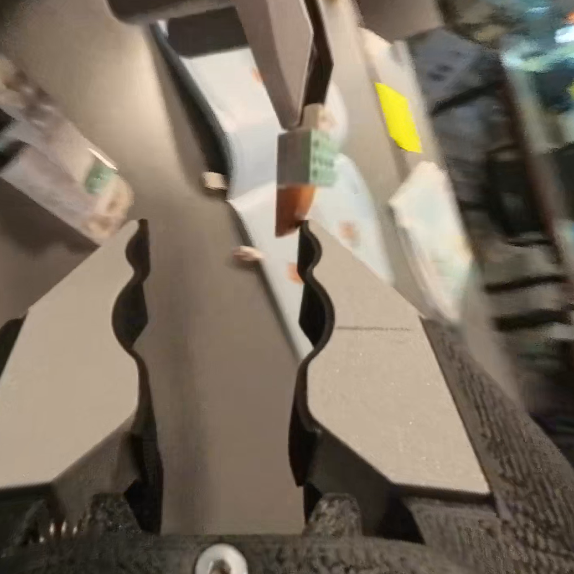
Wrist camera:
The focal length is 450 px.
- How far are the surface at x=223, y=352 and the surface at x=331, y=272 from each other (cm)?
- 13.5 cm
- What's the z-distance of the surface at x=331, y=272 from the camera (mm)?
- 110 mm
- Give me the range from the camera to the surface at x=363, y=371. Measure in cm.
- 8.4 cm
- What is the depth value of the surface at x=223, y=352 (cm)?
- 23.2 cm
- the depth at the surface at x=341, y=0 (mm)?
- 498 mm
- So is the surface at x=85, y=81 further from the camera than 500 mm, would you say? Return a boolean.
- false
